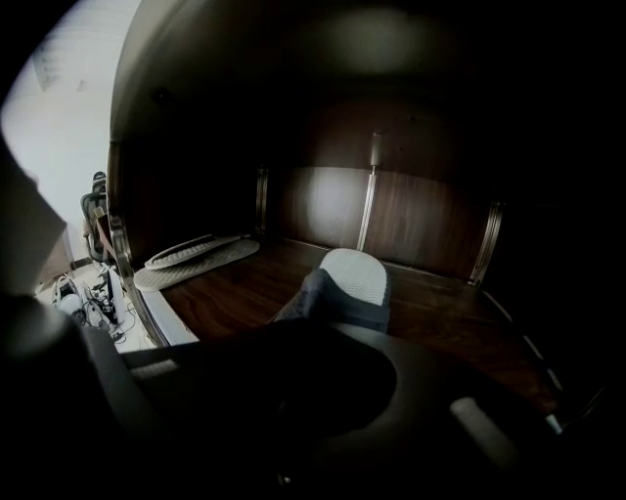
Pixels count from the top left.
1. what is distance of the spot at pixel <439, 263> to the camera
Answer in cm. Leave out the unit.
32.5
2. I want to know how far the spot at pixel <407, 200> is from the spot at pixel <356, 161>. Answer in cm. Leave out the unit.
16.1
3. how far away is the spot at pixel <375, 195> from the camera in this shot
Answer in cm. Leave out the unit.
35.5
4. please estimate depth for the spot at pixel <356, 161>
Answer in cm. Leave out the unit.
32.0
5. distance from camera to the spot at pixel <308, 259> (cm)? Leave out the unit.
33.4
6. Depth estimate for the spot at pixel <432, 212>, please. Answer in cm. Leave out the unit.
30.7
